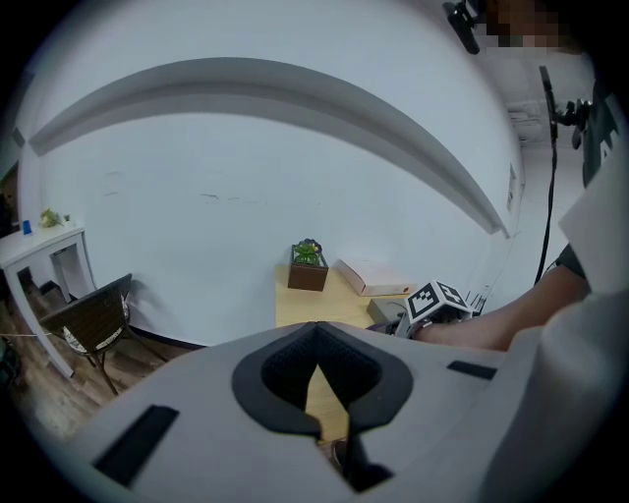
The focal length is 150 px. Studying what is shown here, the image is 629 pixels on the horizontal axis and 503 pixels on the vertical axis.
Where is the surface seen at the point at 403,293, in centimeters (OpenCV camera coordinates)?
(38.6, 18.2, 58.2)

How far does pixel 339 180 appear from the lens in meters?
0.596

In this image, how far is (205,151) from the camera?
435 millimetres

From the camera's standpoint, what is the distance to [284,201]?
579 millimetres

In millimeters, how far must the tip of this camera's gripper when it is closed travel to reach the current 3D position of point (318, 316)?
310

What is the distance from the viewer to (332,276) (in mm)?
647

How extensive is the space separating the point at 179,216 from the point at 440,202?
1409mm

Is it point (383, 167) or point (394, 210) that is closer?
point (383, 167)

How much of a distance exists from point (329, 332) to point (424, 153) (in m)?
0.979

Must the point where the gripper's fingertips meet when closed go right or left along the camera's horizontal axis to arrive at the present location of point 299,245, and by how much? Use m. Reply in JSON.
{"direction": "left", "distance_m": 0.062}

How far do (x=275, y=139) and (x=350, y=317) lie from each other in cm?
68.3

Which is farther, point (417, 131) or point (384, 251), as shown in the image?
point (384, 251)

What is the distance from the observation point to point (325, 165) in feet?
1.841

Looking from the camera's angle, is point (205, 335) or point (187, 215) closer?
point (187, 215)

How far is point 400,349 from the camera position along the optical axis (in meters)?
0.065

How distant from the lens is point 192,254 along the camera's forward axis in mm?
552

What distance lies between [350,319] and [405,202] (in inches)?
26.25

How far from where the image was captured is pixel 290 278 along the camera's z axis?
0.481 metres

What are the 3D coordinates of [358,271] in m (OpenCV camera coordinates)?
(0.176, 0.081, 0.588)

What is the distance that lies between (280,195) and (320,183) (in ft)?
0.572

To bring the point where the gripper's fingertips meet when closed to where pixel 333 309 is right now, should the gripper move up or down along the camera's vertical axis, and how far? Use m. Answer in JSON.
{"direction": "down", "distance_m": 0.124}

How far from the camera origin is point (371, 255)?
764 millimetres

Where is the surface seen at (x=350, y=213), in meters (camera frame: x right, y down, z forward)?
(0.162, -0.175, 0.658)

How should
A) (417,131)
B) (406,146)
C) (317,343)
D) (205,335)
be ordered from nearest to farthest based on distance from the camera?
(317,343) < (417,131) < (406,146) < (205,335)

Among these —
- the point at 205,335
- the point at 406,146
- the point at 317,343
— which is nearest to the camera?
the point at 317,343

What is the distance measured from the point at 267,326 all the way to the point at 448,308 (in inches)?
33.10

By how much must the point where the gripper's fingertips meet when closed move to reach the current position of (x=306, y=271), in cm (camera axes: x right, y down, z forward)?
(-3.7, 1.2, 36.9)
